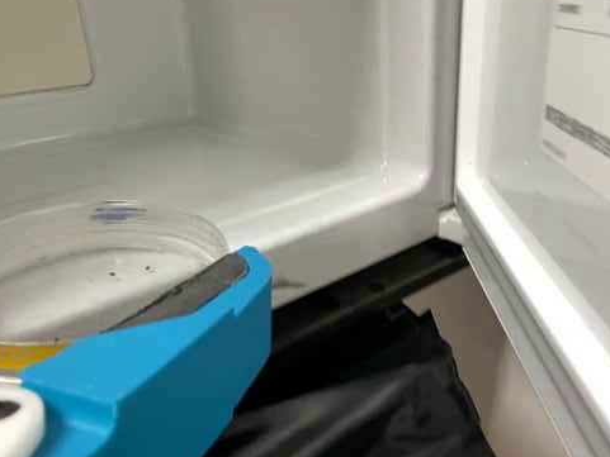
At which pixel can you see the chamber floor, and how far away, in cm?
(296, 172), 34 cm
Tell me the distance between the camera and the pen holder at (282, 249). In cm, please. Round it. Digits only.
Not in frame
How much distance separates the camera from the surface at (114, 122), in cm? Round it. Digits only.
44
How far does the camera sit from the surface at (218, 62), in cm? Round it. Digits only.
42
